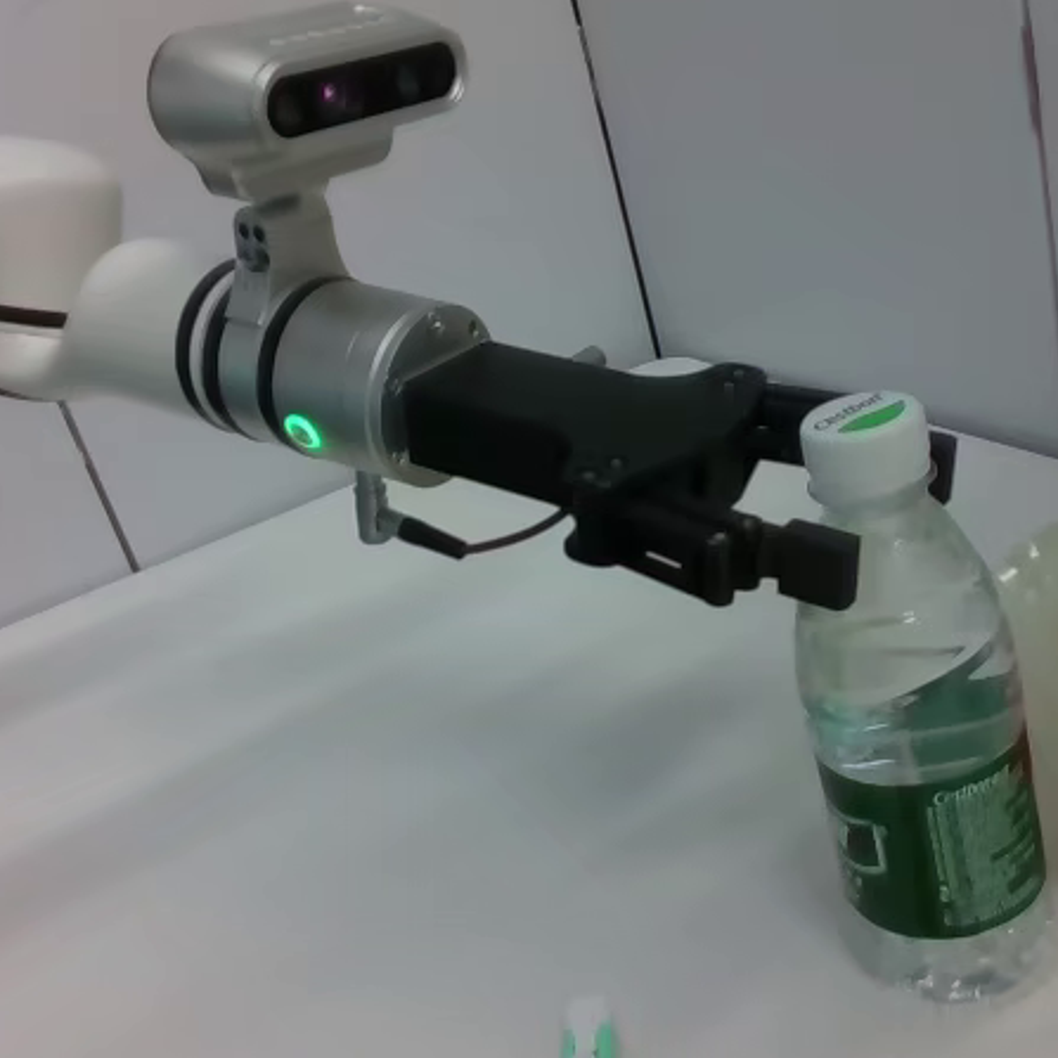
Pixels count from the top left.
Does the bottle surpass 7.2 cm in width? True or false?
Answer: false
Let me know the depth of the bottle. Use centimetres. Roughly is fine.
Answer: 37
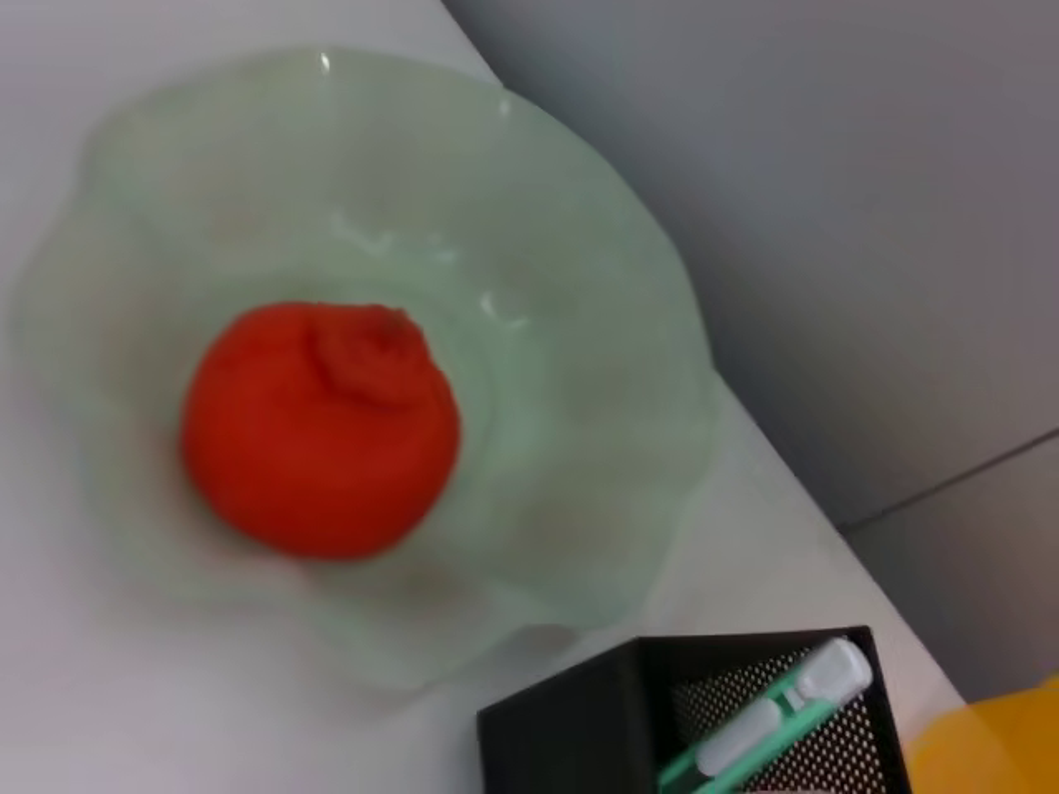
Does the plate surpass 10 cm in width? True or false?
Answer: true
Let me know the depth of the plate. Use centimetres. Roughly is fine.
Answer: 39
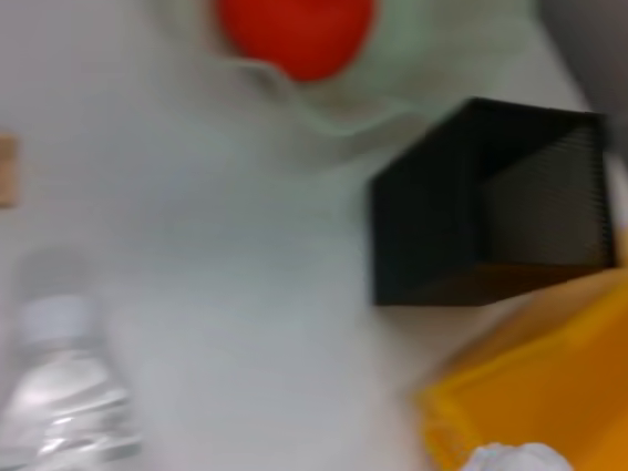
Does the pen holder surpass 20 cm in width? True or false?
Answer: false
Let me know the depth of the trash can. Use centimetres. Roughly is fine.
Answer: 40
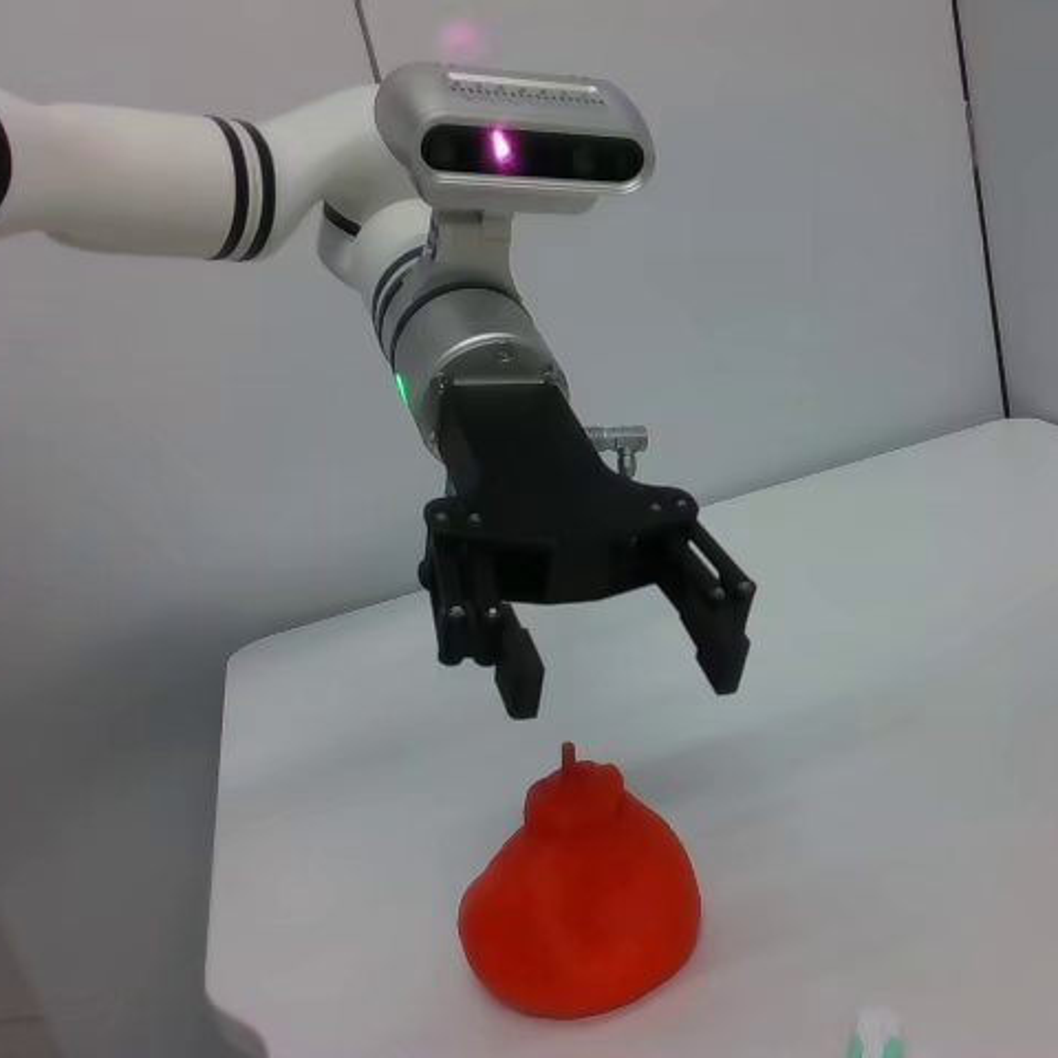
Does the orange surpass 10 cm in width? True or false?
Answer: false
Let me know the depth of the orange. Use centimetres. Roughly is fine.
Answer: 45
